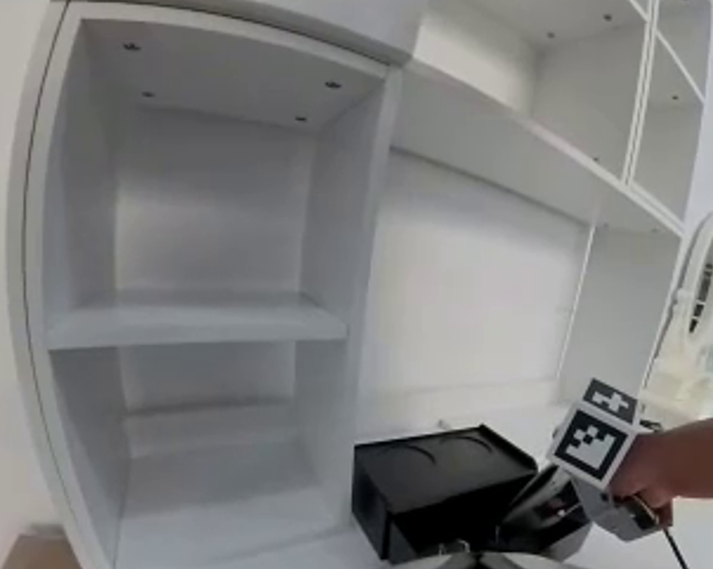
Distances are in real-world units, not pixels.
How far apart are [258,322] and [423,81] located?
0.27 meters

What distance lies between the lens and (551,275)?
76.8 centimetres

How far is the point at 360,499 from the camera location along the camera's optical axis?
38.9 cm

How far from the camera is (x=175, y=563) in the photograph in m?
0.31

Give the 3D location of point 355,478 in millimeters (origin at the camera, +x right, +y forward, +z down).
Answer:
(-13, 409, 236)

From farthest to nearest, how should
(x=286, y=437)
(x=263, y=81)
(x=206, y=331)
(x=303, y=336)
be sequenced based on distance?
(x=286, y=437), (x=263, y=81), (x=303, y=336), (x=206, y=331)

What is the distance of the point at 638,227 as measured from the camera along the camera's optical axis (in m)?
0.65

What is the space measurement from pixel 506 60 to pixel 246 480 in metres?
0.84

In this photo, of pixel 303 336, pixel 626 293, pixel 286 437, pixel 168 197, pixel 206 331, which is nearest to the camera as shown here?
pixel 206 331

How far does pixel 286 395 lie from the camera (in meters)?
0.57

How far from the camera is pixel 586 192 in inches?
21.16

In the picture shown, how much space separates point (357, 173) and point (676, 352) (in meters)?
1.52

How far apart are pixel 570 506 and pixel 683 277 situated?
1.39 metres

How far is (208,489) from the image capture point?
1.423 feet

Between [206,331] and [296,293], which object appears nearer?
[206,331]

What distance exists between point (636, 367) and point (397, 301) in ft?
1.90

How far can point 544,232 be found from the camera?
2.427 ft

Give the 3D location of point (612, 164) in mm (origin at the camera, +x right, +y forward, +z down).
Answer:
(392, 488, -222)

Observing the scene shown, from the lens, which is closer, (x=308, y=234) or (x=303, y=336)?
(x=303, y=336)

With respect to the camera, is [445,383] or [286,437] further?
[445,383]

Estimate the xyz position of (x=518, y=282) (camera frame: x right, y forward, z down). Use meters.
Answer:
(0.344, 0.730, -0.016)

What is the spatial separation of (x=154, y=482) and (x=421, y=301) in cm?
50.8

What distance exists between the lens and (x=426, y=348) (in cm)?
66.7
